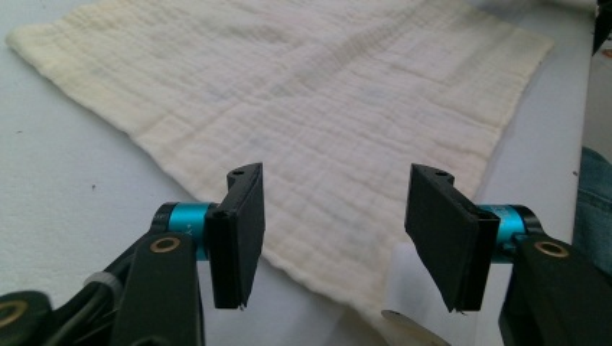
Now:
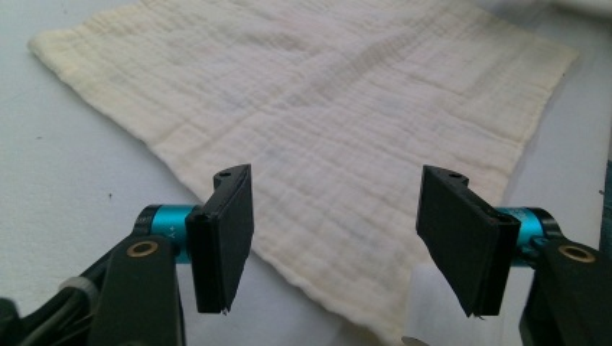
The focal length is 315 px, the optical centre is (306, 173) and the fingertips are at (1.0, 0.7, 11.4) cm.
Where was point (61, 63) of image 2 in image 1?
[40, 57]
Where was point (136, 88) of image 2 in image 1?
[118, 81]
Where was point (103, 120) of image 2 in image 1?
[84, 113]
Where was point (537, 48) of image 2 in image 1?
[516, 38]
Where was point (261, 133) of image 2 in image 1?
[245, 123]
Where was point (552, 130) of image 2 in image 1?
[528, 115]
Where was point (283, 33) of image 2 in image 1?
[266, 26]
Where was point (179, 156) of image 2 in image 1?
[163, 146]
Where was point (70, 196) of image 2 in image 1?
[52, 189]
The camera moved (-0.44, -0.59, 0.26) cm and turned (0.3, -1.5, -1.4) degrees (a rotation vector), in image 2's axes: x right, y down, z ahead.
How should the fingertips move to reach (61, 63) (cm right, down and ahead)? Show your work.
Same point in image 1: (40, 57)
Lens distortion: small
Without the rotation = (40, 57) rotated by (-0.3, 1.5, 1.4) degrees = (57, 55)
Disparity in y = 55 − 63 = -8 px, too small to triangulate
Estimated depth ≈ 20.1 cm
Right of the camera ≈ -15.9 cm
Down from the camera ≈ -7.1 cm
Offset = (right, down, depth) − fingertips = (-15.9, -7.1, 20.1) − (1.0, 0.7, 11.4) = (-16.9, -7.8, 8.7) cm
Between the fingers? no
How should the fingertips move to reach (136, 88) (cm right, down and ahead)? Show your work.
Same point in image 1: (118, 81)
Lens distortion: small
Without the rotation = (118, 81) rotated by (-0.3, 1.5, 1.4) degrees = (132, 80)
Disparity in y = 80 − 88 = -8 px, too small to triangulate
Estimated depth ≈ 19.2 cm
Right of the camera = (x − centre x) × depth / focal length = (136 − 306) × 19.2 / 315 = -10.4 cm
Down from the camera = (y − centre y) × depth / focal length = (88 − 173) × 19.2 / 315 = -5.2 cm
Offset = (right, down, depth) − fingertips = (-10.4, -5.2, 19.2) − (1.0, 0.7, 11.4) = (-11.4, -5.9, 7.8) cm
Between the fingers? no
